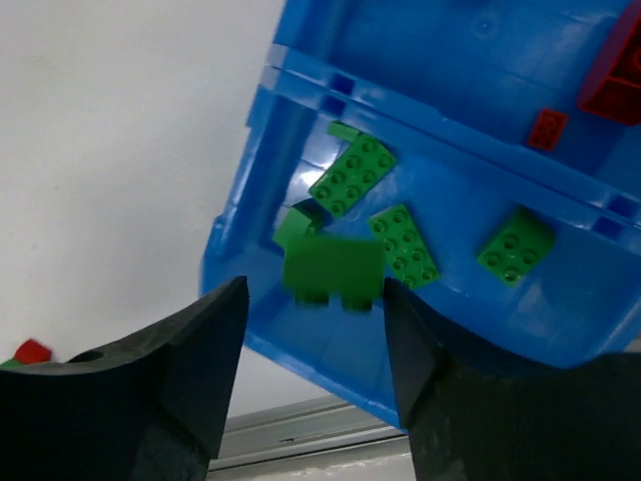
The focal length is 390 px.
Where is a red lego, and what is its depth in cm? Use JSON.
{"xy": [551, 122], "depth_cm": 25.4}
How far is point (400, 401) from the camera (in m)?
0.114
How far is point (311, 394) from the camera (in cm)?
36.5
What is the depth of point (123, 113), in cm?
34.4
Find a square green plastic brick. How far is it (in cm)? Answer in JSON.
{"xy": [393, 225], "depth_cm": 29.5}
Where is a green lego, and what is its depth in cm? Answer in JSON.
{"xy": [524, 239], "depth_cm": 26.5}
